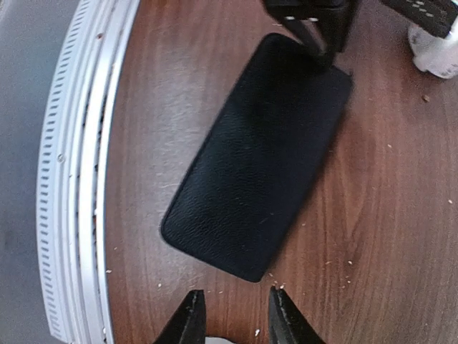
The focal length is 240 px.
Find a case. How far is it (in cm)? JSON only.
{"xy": [257, 158], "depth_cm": 22.2}
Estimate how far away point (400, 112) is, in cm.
22.4
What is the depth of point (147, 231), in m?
0.247
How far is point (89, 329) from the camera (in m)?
0.247
